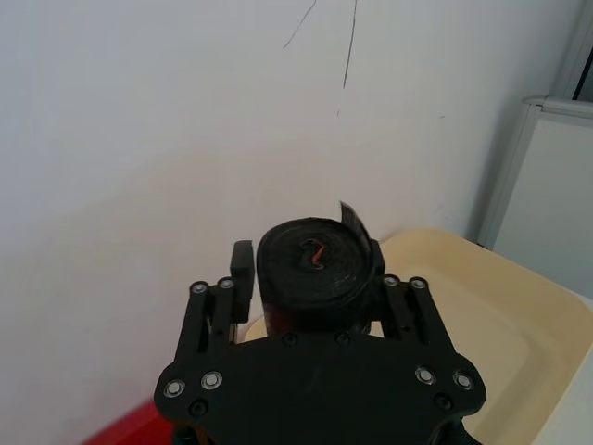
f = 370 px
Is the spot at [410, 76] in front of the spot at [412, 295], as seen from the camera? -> No.
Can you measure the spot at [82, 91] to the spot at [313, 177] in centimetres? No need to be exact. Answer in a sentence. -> As the crow flies, the spot at [82, 91] to the spot at [313, 177] is 22 cm.
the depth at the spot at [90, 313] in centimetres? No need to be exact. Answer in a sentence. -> The estimated depth of the spot at [90, 313] from the camera is 27 cm.
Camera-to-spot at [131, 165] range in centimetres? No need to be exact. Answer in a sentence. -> The spot at [131, 165] lies at roughly 25 cm from the camera.
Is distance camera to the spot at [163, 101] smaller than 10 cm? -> No.
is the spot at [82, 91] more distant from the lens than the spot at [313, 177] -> No.
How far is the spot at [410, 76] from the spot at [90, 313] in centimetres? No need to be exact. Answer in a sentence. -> The straight-line distance between the spot at [410, 76] and the spot at [90, 313] is 41 cm.
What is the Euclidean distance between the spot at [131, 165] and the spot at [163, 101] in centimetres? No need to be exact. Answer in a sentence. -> The spot at [131, 165] and the spot at [163, 101] are 5 cm apart.
